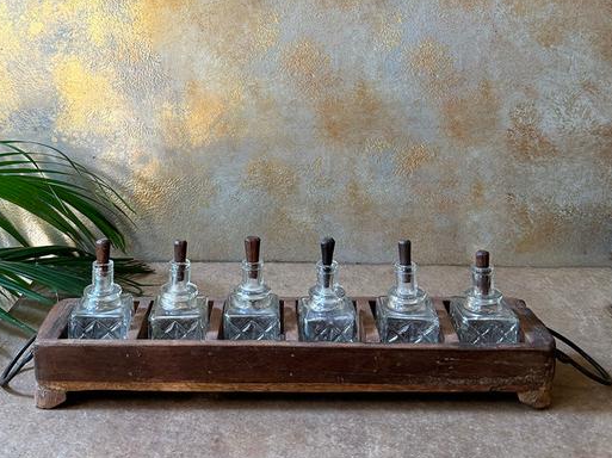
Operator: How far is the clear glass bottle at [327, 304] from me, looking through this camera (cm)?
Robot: The camera sees the clear glass bottle at [327, 304] at a depth of 120 cm.
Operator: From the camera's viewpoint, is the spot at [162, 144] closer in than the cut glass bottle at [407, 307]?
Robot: No
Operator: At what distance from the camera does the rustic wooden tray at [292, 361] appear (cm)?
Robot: The depth of the rustic wooden tray at [292, 361] is 116 cm.
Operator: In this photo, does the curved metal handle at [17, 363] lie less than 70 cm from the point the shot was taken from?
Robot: No
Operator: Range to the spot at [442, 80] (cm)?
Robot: The depth at the spot at [442, 80] is 151 cm.
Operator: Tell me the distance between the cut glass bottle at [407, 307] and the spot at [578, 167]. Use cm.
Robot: The Euclidean distance from the cut glass bottle at [407, 307] to the spot at [578, 167] measures 45 cm.
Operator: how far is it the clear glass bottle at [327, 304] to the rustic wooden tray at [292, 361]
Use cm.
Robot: A string stretched from the clear glass bottle at [327, 304] to the rustic wooden tray at [292, 361] would measure 7 cm.
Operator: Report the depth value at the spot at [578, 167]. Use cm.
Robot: The distance between the lens and the spot at [578, 167] is 152 cm.
